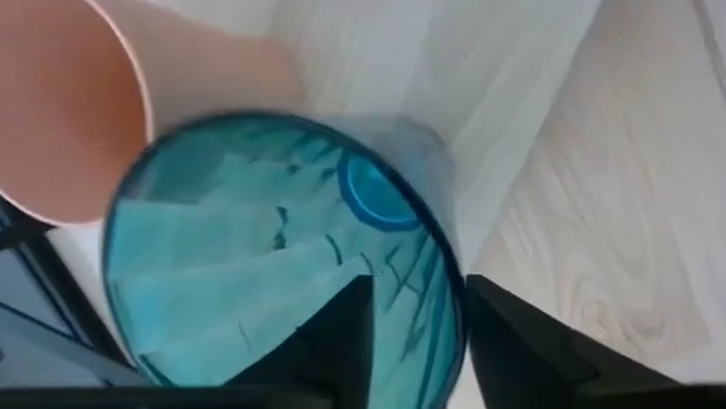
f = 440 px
Is the distance from the camera to the surface at (x=484, y=62) greater than the distance to the surface at (x=25, y=149)?
Yes
Is the distance from the camera to the surface at (x=619, y=318) greater than the distance to the surface at (x=435, y=92)?
Yes
Is the distance from the camera to the surface at (x=292, y=45) greater than the distance to the surface at (x=130, y=237)?
Yes
Find the distance between the surface at (x=350, y=345) and the camera. No need to be exact. Reply in plain English.
Depth: 0.07m.
Say how far the surface at (x=25, y=149) is from the surface at (x=292, y=45). No need to be exact. Reply in plain English.
The distance is about 0.13m.
